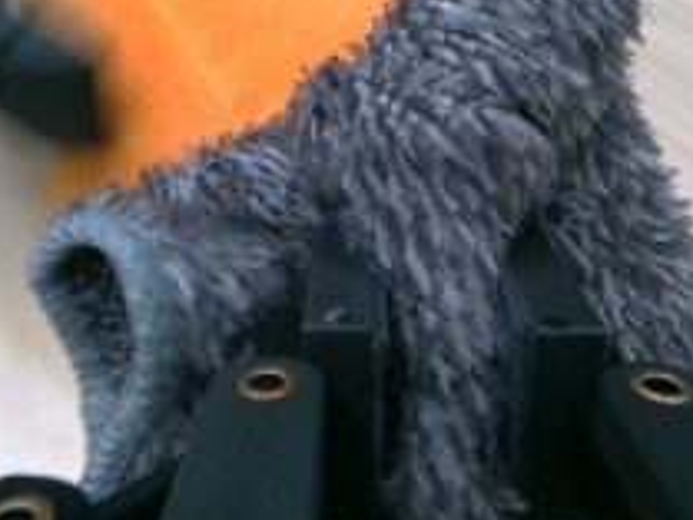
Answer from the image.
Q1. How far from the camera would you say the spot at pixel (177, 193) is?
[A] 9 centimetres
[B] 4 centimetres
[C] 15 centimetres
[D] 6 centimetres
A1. A

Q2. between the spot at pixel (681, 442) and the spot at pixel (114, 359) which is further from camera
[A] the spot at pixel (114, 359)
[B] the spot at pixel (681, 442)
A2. A

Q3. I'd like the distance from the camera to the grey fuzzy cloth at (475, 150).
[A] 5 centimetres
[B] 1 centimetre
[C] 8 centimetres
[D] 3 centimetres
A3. C

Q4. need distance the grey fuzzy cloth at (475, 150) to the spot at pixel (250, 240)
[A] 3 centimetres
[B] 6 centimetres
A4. A

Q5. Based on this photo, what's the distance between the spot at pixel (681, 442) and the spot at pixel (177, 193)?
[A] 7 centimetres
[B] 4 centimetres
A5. A

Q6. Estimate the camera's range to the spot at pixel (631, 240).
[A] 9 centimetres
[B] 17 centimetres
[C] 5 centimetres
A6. A

